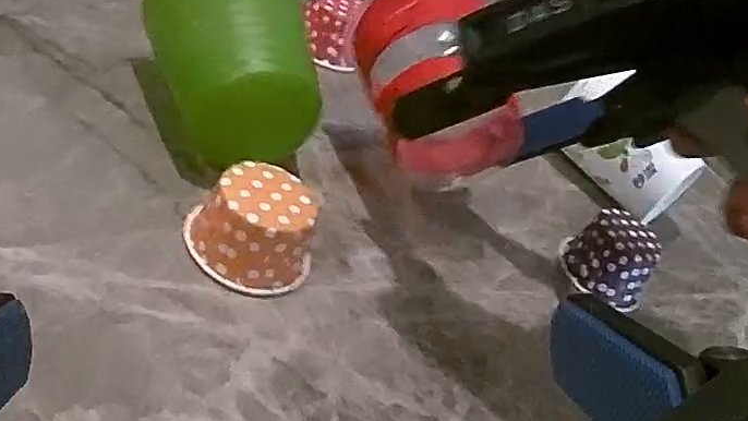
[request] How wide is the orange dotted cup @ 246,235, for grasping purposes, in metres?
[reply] 0.046
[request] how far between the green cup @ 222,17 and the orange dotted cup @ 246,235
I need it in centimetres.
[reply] 9.0
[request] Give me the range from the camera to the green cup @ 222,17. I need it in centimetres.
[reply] 31.7
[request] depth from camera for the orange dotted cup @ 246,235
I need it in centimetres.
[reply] 27.6
